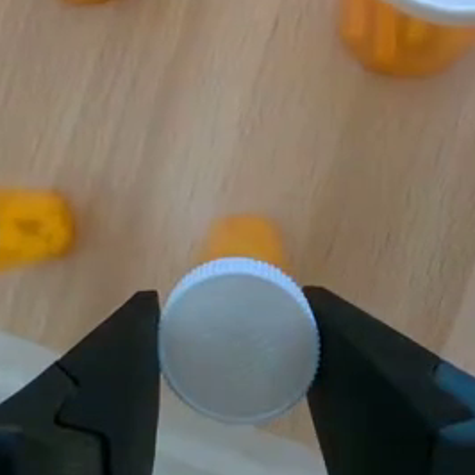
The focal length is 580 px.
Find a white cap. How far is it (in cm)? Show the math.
Position in the image: (236, 318)
Opposite edges: (239, 258), (239, 422)
Apparent size = 422 - 258 = 164 px
Physical size ≈ 2.5 cm
Distance = focal length * physical size / apparent size = 580 * 2.5 / 164 = 8.8 cm
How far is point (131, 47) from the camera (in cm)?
17.6
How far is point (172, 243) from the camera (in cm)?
17.4
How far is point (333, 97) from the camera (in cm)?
16.6
